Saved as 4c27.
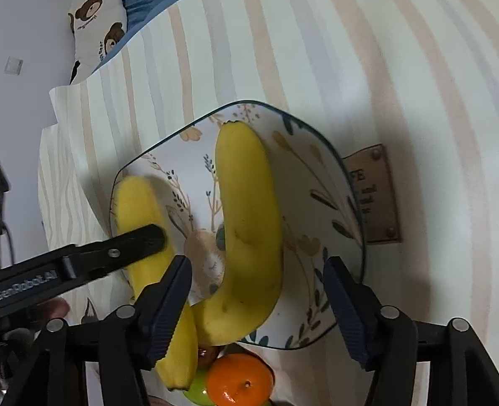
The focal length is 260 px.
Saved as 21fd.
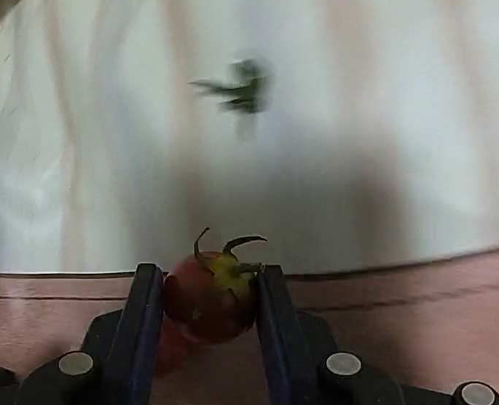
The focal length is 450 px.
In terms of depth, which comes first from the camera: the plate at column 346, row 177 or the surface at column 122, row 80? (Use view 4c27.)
the plate at column 346, row 177
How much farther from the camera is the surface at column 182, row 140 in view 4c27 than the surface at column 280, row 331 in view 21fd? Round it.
10 centimetres
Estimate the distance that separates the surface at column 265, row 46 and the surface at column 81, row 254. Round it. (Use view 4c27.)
~18 centimetres
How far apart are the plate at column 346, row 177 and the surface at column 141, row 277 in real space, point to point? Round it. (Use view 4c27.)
~15 centimetres
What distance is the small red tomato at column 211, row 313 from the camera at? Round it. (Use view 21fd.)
~11 centimetres
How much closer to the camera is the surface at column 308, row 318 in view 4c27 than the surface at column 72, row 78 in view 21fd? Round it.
5 centimetres
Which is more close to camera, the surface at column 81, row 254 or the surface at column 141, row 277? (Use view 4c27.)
the surface at column 81, row 254
